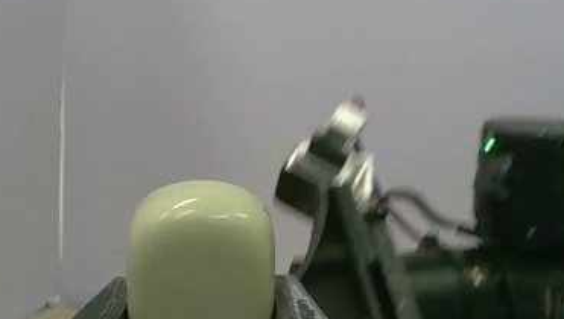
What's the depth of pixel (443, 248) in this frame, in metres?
0.346 m
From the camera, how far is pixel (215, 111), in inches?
33.3 in
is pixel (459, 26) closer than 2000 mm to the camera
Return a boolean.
True
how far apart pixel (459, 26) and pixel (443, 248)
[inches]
16.7 in
